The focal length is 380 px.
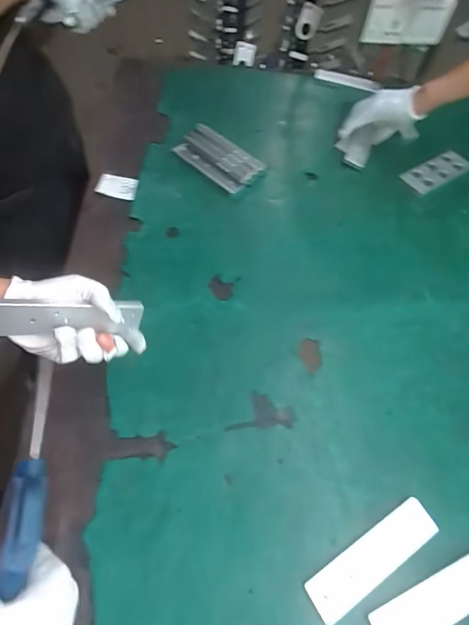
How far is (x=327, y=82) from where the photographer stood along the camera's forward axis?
843 millimetres

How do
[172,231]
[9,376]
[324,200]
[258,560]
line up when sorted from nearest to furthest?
[258,560]
[172,231]
[324,200]
[9,376]

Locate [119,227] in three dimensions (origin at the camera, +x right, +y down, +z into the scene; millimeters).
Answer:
(-184, -136, 600)

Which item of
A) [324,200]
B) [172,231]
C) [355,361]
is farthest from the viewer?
[324,200]

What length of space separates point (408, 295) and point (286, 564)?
1.339 feet

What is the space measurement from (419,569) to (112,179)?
0.689 m

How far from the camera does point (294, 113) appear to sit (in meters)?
0.800

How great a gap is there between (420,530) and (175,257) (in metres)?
0.467

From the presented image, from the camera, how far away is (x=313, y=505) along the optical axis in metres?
0.415

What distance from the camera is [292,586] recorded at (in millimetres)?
375

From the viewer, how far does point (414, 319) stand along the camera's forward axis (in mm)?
560

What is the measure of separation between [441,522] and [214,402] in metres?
0.284

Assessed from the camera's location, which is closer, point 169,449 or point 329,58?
point 169,449

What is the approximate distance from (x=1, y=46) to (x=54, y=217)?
264 millimetres

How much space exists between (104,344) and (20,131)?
1.350 ft

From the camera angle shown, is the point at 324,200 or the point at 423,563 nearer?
the point at 423,563

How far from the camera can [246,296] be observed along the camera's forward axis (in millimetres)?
561

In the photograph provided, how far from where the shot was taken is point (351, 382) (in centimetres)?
50.3

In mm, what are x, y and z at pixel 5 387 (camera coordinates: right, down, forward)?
(-753, 247, 1228)

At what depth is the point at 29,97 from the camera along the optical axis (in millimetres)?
572

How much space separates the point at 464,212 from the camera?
684 millimetres

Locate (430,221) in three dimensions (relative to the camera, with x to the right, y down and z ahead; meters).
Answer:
(0.350, -0.163, 0.677)

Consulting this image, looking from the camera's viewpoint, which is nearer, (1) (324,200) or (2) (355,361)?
(2) (355,361)
